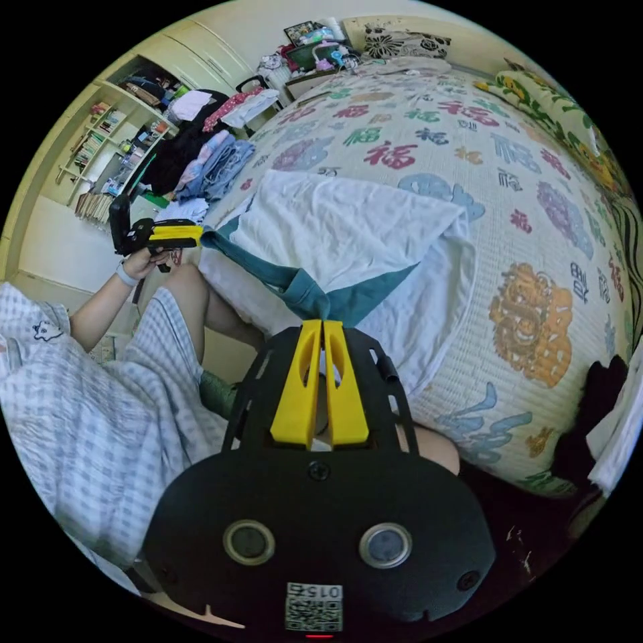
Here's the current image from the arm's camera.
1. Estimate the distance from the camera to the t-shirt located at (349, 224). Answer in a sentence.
From the lens, the t-shirt located at (349, 224) is about 24.6cm away.
